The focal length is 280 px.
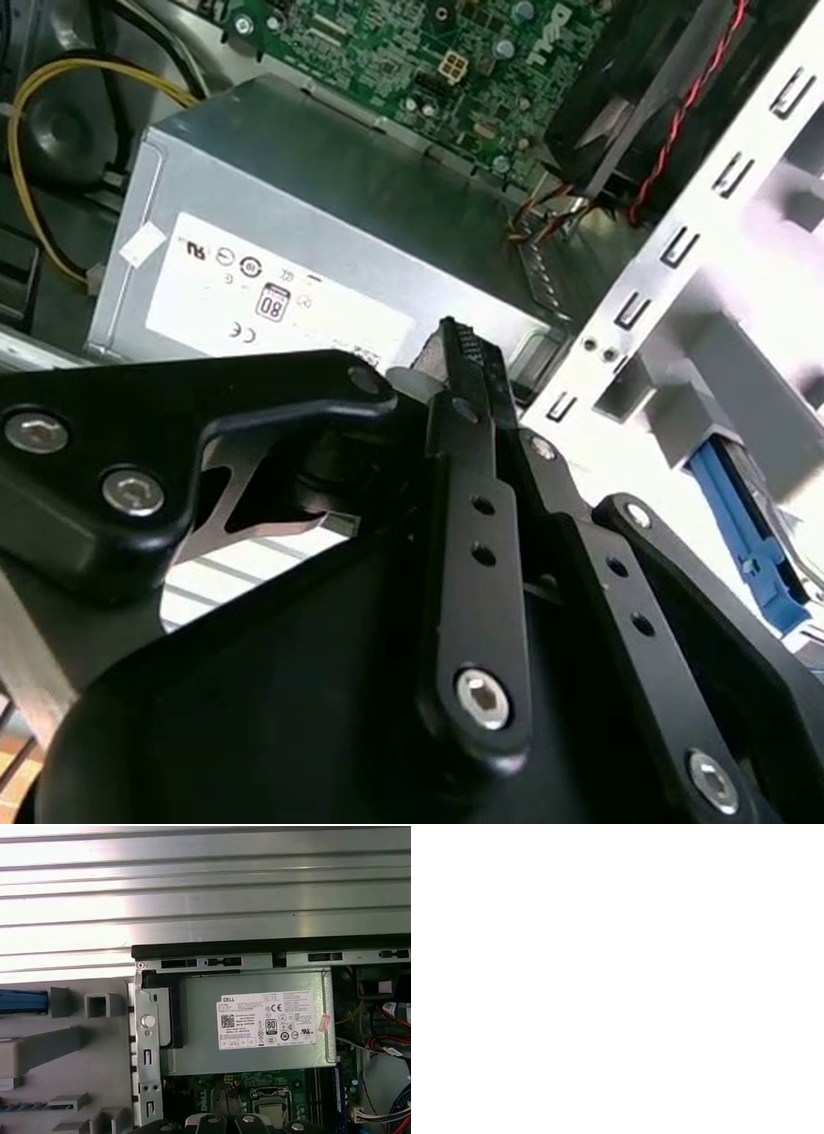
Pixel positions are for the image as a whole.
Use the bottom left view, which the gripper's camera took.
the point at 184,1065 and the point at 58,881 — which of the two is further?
the point at 58,881

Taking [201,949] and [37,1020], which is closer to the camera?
[201,949]

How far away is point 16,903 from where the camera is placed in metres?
0.38

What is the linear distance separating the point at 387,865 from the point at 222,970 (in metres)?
0.34

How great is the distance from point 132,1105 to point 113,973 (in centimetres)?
17.5

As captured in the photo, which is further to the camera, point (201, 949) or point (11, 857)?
point (11, 857)

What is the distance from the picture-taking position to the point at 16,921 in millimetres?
382

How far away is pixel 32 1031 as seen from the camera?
36.5 centimetres

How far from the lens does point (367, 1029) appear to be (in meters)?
0.35

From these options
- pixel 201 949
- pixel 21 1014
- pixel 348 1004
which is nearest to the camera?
pixel 201 949

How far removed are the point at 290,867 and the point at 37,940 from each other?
359 mm

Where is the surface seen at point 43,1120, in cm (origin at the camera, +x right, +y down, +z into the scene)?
(-21.0, 18.3, 35.8)

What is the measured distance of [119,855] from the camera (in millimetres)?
389

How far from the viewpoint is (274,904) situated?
388mm

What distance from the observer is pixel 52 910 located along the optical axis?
15.11 inches

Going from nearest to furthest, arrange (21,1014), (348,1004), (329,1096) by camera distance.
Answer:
(21,1014)
(329,1096)
(348,1004)

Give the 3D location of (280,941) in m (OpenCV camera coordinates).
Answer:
(0.057, -0.029, 0.212)

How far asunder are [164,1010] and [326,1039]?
0.422 ft

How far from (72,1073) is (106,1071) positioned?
0.04 metres

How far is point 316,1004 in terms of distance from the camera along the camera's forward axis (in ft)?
0.73

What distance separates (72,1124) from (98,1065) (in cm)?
7.9

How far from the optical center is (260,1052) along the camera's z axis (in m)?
0.22

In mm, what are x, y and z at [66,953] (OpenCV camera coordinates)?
(-186, -36, 381)
